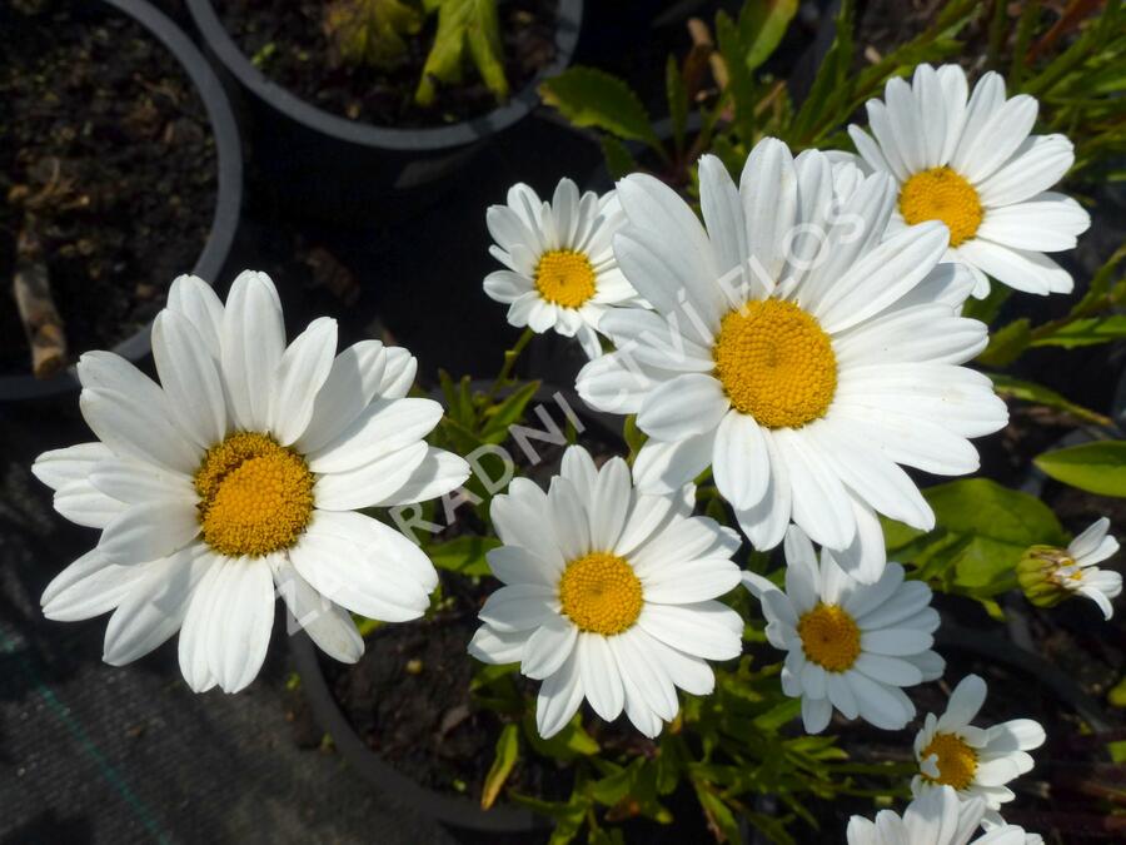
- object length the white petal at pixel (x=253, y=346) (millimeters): 30
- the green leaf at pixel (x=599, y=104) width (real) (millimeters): 16
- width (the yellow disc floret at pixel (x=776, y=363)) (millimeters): 24
